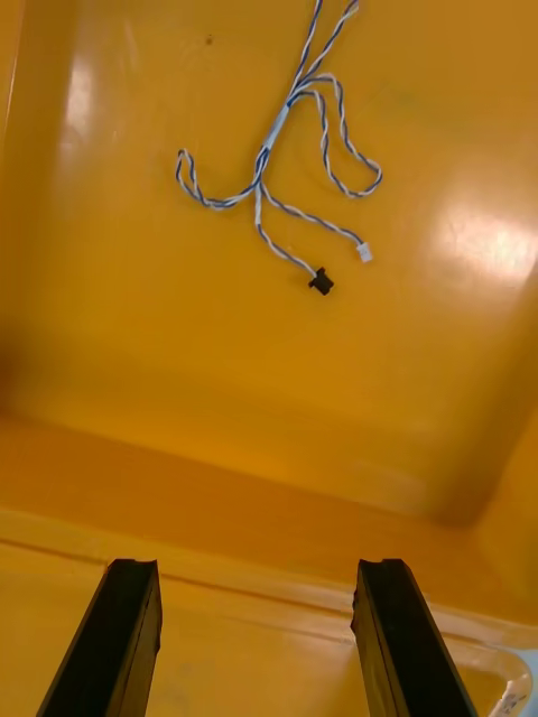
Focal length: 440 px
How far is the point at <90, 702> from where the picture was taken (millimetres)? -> The depth is 70 millimetres.
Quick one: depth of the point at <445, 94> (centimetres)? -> 20.1 centimetres, roughly.
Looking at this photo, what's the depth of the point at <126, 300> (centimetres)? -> Roughly 21.9 centimetres from the viewpoint.
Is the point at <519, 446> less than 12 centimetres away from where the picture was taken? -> No.
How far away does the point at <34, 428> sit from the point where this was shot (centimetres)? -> About 22.7 centimetres.
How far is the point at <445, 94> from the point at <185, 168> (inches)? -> My estimate is 4.9 inches.
